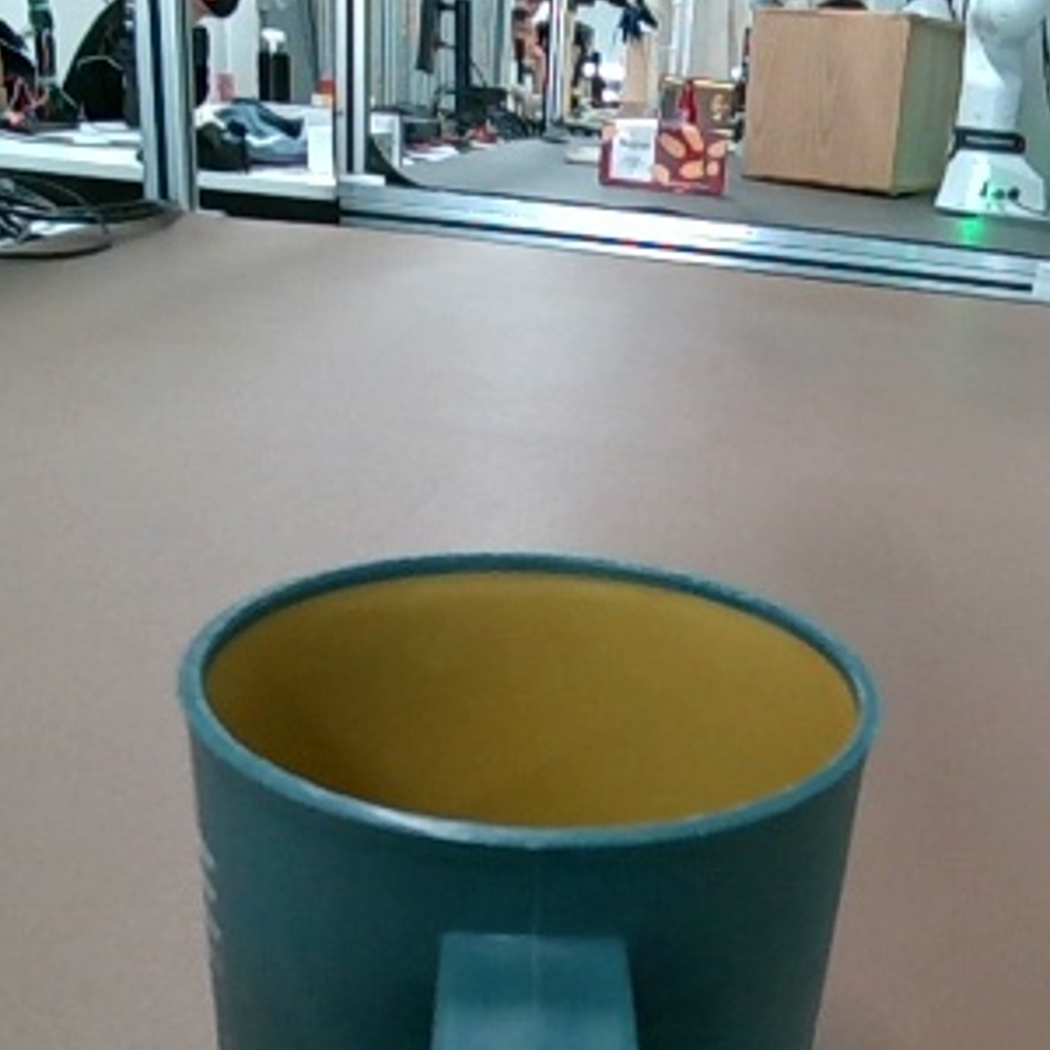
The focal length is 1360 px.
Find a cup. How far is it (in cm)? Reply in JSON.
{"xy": [530, 799], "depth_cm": 20.5}
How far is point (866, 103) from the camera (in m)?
2.627
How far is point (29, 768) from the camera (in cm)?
31.7
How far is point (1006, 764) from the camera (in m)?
0.369
